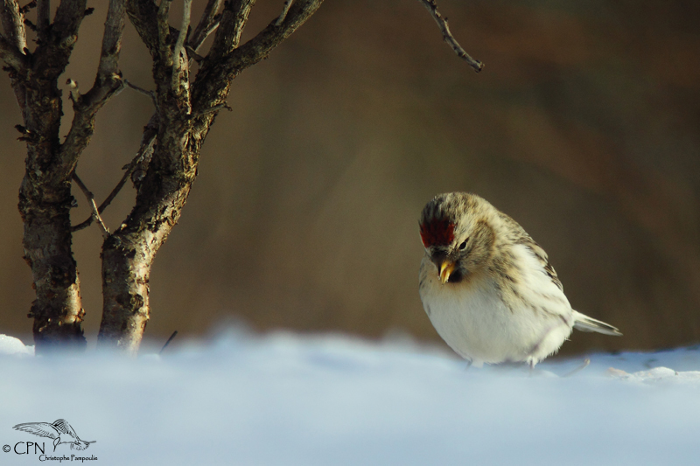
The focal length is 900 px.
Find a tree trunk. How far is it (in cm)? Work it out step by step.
Location: (143, 239)
Edges: (108, 346), (185, 117)
Size in pixels = √((185 − 108)² + (346 − 117)²) = 242 px
Real size ≈ 8.9 cm
Distance from the camera = focal length × real size / size in pixels = 900 × 8.9 / 242 = 33.1 cm
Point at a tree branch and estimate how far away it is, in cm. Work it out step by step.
Location: (129, 170)
Edges: (76, 231), (157, 115)
Size in pixels = √((157 − 76)² + (231 − 115)²) = 141 px
Real size ≈ 5.4 cm
Distance from the camera = focal length × real size / size in pixels = 900 × 5.4 / 141 = 34.5 cm
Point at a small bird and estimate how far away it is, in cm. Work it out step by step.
Location: (493, 285)
Edges: (424, 208), (552, 353)
Size in pixels = √((552 − 424)² + (353 − 208)²) = 193 px
Real size ≈ 8.6 cm
Distance from the camera = focal length × real size / size in pixels = 900 × 8.6 / 193 = 40.1 cm
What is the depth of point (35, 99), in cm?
31.9
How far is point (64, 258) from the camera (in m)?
0.34
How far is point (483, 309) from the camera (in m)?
0.39
